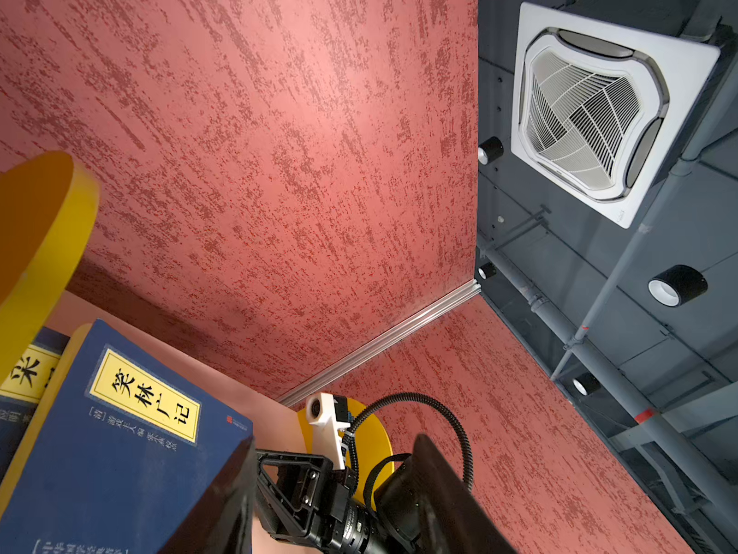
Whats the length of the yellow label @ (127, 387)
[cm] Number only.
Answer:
9
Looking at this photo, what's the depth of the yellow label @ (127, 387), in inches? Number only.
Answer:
8
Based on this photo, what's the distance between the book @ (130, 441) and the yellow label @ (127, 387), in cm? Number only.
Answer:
3
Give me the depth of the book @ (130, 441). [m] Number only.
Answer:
0.20
